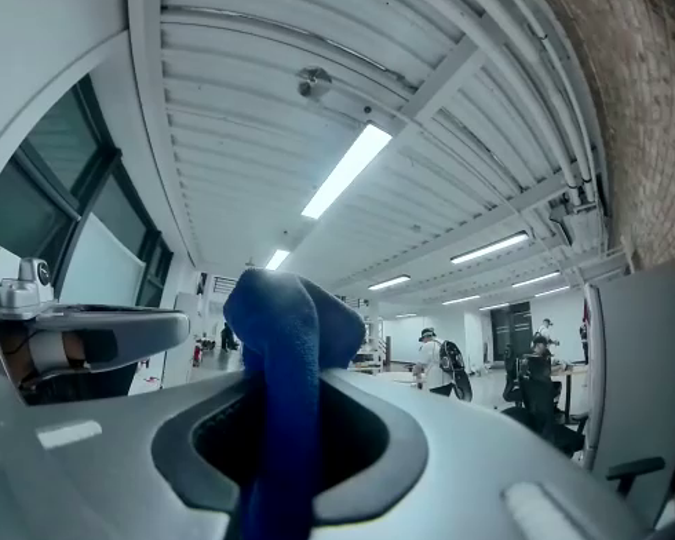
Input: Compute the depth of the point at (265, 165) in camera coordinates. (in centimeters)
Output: About 178.0 centimeters
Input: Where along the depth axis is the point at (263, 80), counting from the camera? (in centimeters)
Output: About 101.5 centimeters
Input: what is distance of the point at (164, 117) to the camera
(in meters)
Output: About 1.062 meters
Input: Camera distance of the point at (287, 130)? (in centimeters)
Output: About 142.9 centimeters
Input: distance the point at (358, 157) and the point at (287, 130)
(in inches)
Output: About 25.5 inches
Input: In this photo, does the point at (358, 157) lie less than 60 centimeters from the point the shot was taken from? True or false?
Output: False
